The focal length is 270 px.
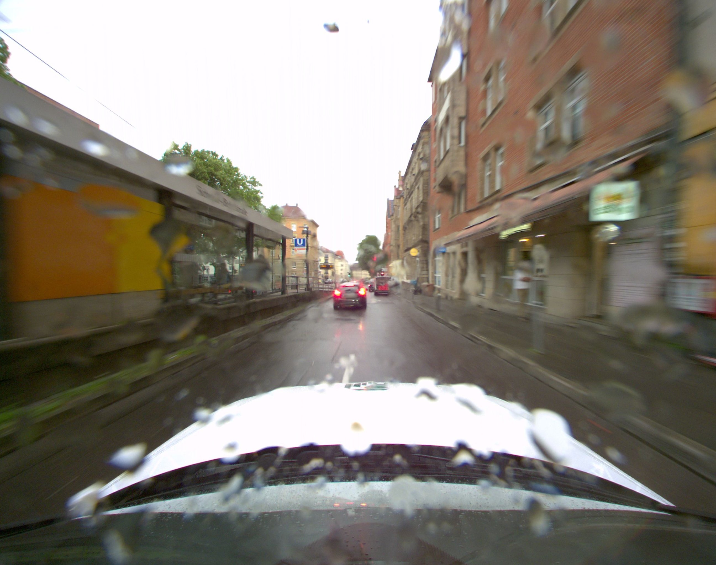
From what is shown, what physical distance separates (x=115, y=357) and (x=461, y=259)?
14.5 metres

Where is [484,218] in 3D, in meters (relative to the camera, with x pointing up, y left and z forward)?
(2.74, -5.40, 11.94)

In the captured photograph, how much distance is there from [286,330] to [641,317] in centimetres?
847

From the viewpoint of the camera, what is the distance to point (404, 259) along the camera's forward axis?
3992cm

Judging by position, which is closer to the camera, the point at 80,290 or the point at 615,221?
the point at 80,290

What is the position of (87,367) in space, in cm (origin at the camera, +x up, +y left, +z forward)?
(-114, 371, 360)

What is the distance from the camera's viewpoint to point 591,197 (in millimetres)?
5135

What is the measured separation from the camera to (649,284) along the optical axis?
15.9ft

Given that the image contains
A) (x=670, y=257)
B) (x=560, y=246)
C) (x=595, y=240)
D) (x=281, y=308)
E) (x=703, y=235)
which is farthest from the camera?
(x=281, y=308)

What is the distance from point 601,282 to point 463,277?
8.69 metres

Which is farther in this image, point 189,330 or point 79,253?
point 189,330

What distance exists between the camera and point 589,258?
6735mm

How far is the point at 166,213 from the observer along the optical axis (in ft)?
16.7

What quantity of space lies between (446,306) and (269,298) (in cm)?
846

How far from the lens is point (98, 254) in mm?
3803

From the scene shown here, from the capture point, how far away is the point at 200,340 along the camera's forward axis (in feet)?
19.8

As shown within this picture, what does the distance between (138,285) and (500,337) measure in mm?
7267

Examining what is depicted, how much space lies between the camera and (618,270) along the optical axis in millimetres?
5440

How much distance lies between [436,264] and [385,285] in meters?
7.20

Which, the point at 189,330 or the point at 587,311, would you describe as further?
the point at 587,311

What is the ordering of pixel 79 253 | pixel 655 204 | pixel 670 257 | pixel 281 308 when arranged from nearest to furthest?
pixel 79 253
pixel 670 257
pixel 655 204
pixel 281 308

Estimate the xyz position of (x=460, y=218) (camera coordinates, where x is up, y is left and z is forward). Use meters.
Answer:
(3.48, -5.50, 15.17)

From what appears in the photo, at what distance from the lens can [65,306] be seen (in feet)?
11.2
